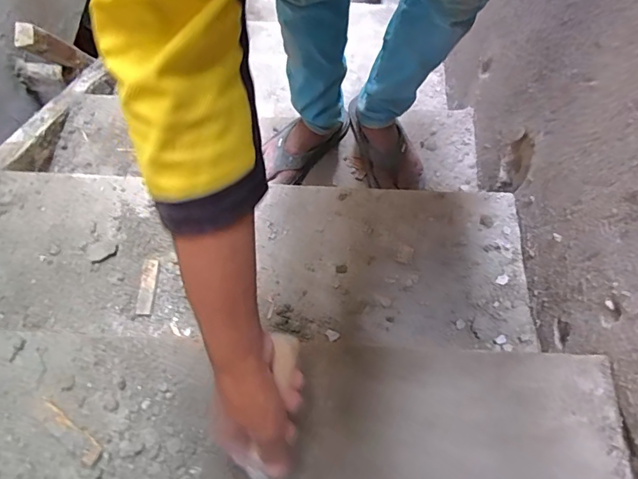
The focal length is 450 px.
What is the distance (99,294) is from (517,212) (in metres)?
0.663

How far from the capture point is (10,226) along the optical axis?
0.698 m

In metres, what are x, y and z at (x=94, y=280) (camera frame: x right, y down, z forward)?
(-0.340, 0.062, 0.671)

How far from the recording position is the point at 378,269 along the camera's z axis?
692 mm

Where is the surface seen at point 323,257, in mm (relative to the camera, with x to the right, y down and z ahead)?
(7, 27, 697)

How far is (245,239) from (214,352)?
89mm

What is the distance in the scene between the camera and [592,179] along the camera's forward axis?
1.763ft

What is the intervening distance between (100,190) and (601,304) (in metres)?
0.724

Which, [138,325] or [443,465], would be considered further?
[138,325]

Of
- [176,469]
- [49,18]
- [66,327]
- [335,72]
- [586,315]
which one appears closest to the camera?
[176,469]

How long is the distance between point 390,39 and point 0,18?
33.63 inches

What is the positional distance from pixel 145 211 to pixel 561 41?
664 millimetres

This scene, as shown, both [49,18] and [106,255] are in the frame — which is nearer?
[106,255]

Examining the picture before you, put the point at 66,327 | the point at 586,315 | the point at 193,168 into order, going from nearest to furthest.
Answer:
the point at 193,168 < the point at 586,315 < the point at 66,327

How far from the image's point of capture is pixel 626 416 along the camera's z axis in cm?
46.4

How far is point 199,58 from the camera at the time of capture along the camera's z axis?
25.6cm

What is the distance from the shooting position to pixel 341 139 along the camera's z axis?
3.064 ft

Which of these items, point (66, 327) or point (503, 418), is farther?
point (66, 327)

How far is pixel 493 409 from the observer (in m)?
0.483

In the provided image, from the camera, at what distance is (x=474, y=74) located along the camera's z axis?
962 millimetres

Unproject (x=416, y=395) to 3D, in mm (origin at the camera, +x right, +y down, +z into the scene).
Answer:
(106, 168, 488)

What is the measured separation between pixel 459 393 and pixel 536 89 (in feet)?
1.575

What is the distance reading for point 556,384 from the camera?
492 millimetres
